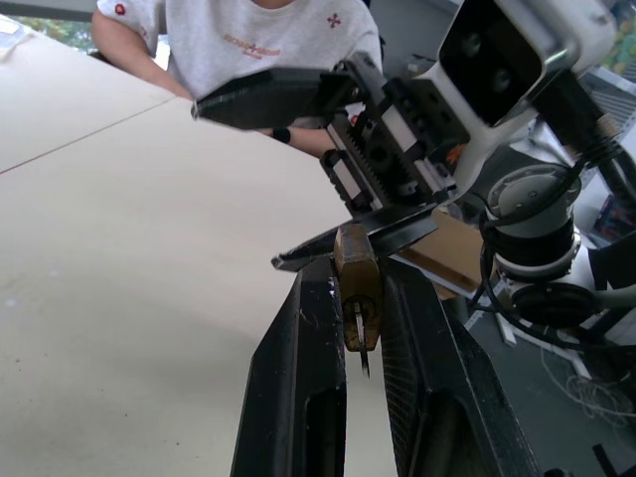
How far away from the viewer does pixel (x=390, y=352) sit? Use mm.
approx. 77 mm
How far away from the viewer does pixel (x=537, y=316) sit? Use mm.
approx. 299 mm
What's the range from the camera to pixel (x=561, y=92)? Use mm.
approx. 137 mm
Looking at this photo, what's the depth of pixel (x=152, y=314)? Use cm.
approx. 25.7 cm
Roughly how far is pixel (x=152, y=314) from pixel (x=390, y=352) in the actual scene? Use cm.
approx. 22.0 cm
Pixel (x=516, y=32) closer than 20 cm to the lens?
yes
